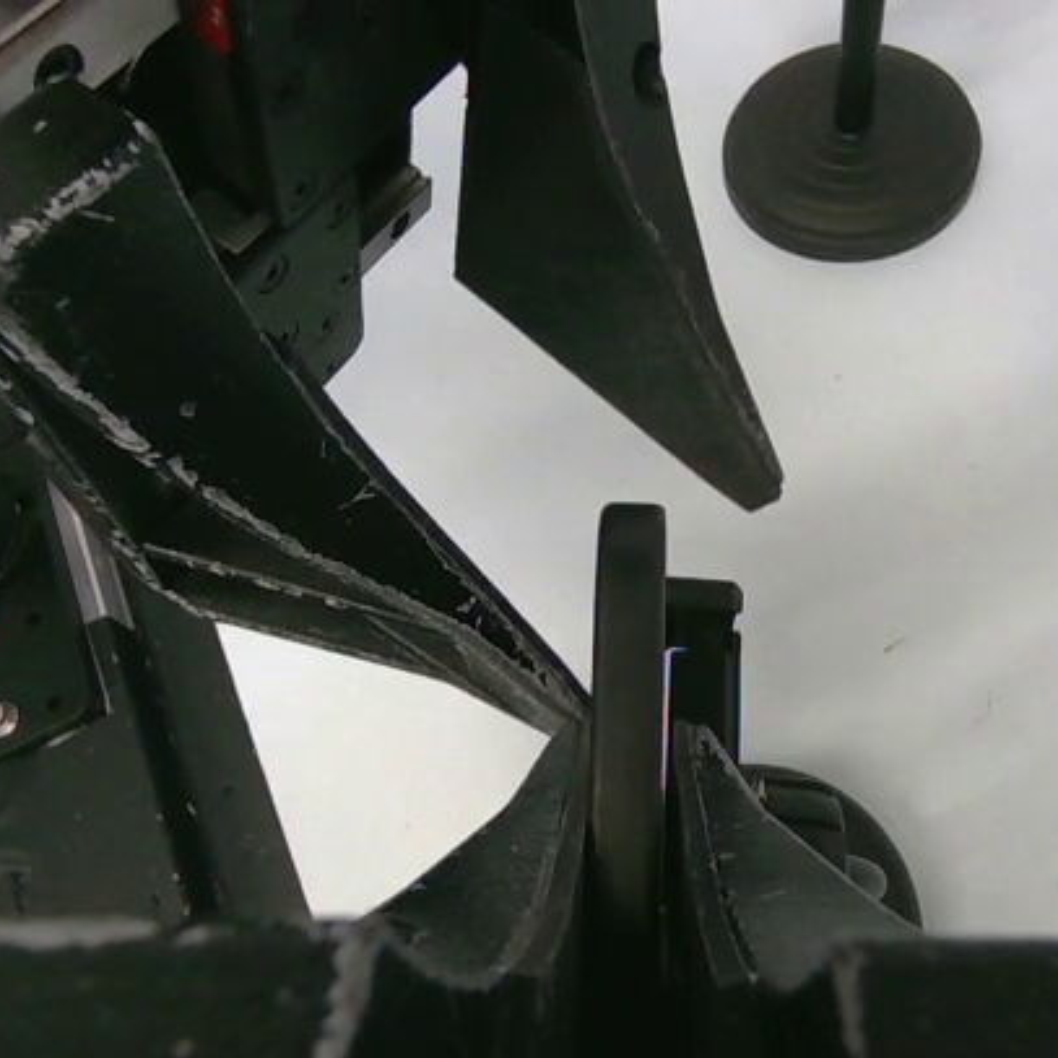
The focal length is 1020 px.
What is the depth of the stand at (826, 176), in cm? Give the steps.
Real size ≈ 11.2 cm
Endpoints: (760, 236), (943, 70)
Apparent size = √((943 − 760)² + (236 − 70)²) = 247 px
Distance = focal length × real size ÷ apparent size = 1020 × 11.2 ÷ 247 = 46.3 cm
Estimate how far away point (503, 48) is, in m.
0.144
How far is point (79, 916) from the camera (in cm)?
37.4
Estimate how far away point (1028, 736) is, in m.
0.360
